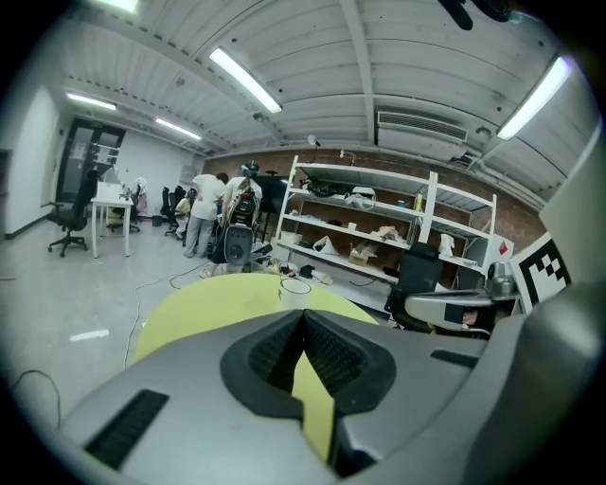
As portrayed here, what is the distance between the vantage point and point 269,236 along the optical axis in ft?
10.914

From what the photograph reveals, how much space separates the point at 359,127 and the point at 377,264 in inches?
107.09

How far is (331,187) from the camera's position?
81.16 inches

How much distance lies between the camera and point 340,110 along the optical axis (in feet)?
6.697

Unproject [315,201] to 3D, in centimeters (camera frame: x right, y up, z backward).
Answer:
(28.7, 79.8, -288.4)

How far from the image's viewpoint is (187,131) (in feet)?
9.042

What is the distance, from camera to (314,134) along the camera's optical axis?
9.912 feet

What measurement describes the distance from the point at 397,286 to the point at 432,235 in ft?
5.212

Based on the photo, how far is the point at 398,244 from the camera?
1696 millimetres

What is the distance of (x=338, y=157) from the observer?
2.801m

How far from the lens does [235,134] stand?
11.992ft

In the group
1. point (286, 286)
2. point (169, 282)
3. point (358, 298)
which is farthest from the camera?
point (358, 298)

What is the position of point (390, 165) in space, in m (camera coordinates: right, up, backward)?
(1.708, 1.443, -2.330)

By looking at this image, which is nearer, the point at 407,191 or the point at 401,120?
the point at 401,120

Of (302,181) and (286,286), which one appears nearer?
(286,286)

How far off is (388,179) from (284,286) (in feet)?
7.461

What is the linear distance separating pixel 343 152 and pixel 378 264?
1980 millimetres

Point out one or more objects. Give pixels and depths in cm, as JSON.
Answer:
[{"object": "cup", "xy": [295, 290], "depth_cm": 36.0}]
